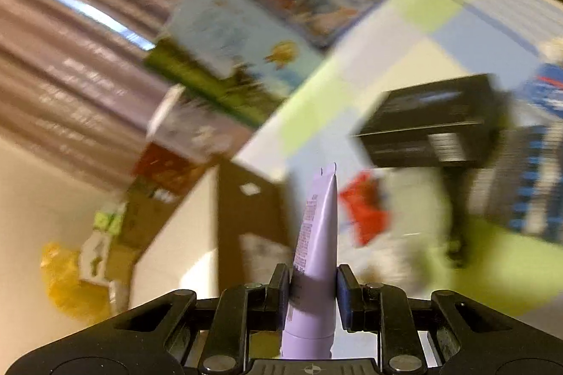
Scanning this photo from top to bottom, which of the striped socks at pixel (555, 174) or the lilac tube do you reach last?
the lilac tube
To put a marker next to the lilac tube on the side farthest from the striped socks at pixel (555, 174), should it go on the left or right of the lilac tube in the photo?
left
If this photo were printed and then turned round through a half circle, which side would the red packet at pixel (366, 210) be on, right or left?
left
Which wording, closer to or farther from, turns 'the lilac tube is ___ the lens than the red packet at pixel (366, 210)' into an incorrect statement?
farther from
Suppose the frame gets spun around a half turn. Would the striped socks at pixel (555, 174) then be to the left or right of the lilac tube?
left
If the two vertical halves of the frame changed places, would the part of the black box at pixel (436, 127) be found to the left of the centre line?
yes
